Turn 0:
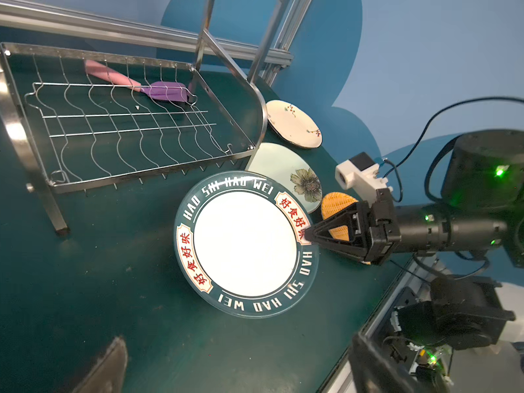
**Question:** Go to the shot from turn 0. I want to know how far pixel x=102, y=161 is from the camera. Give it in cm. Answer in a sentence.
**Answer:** The camera's distance to pixel x=102, y=161 comes out to 33.3cm.

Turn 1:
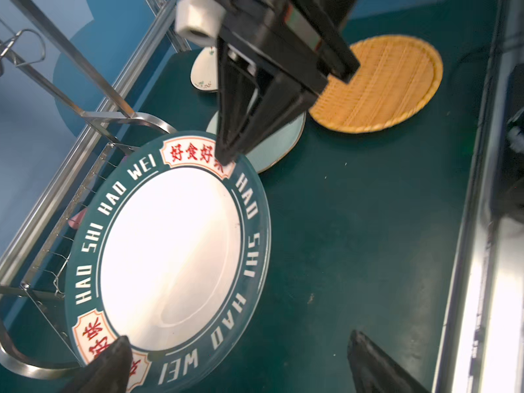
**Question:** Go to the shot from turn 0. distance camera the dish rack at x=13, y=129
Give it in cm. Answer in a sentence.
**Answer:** The dish rack at x=13, y=129 is at a depth of 16.5cm.

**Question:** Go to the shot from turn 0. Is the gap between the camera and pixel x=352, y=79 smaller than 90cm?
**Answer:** yes

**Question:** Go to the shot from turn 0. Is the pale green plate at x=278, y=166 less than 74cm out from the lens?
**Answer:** yes

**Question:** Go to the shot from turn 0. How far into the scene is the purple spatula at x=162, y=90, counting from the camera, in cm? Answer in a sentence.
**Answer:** Relative to the camera, the purple spatula at x=162, y=90 sits at a depth of 48.5cm.

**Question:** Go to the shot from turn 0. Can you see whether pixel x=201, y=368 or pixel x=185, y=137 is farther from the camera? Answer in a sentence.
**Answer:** When pixel x=201, y=368 and pixel x=185, y=137 are compared by camera distance, the farther is pixel x=185, y=137.

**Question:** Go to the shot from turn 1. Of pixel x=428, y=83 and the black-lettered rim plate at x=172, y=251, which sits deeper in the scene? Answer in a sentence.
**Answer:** Measured from the camera, the farther of pixel x=428, y=83 and the black-lettered rim plate at x=172, y=251 is pixel x=428, y=83.

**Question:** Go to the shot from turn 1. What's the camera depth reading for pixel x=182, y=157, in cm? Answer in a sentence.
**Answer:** The camera is separated from pixel x=182, y=157 by 19.7cm.

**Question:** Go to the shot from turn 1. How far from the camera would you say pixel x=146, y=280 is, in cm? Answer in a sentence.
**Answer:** In camera coordinates, pixel x=146, y=280 has a depth of 17.2cm.

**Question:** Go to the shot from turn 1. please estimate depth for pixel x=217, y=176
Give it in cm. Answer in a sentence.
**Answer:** The range from the camera to pixel x=217, y=176 is 18.0cm.

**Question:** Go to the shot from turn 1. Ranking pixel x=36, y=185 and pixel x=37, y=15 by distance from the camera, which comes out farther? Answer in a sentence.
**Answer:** Looking at pixel x=36, y=185 and pixel x=37, y=15, the one further back is pixel x=36, y=185.

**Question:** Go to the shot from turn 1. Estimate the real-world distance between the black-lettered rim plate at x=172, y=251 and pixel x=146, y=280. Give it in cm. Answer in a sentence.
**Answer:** A string stretched from the black-lettered rim plate at x=172, y=251 to pixel x=146, y=280 would measure 3.2cm.

